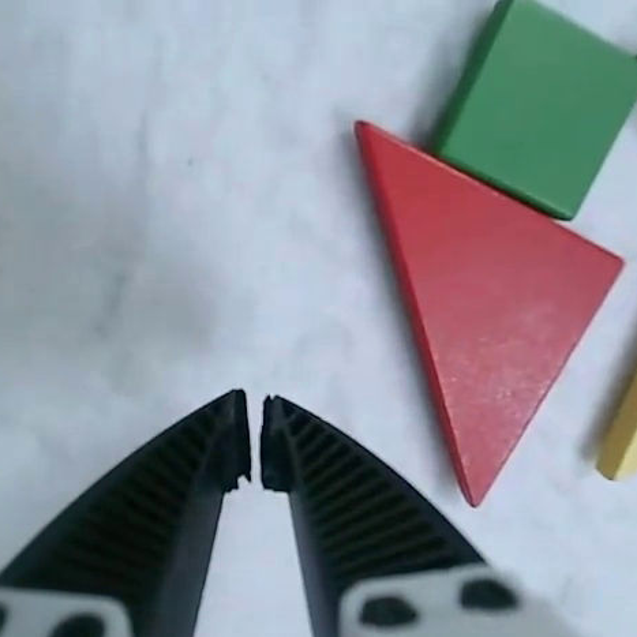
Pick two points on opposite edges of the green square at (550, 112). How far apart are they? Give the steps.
Real size ≈ 3.5 cm
Endpoints: (466, 68), (610, 145)
Apparent size = sqrt((610 - 466)^2 + (145 - 68)^2) = 163 px
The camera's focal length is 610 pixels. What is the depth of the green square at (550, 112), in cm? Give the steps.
Distance from the camera = focal length * real size / apparent size = 610 * 3.5 / 163 = 13.1 cm
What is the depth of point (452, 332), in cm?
14.0
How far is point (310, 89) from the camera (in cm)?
13.6
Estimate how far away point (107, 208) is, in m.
0.138
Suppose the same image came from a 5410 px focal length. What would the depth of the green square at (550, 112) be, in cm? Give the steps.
Distance from the camera = focal length * real size / apparent size = 5410 * 3.5 / 163 = 116.2 cm
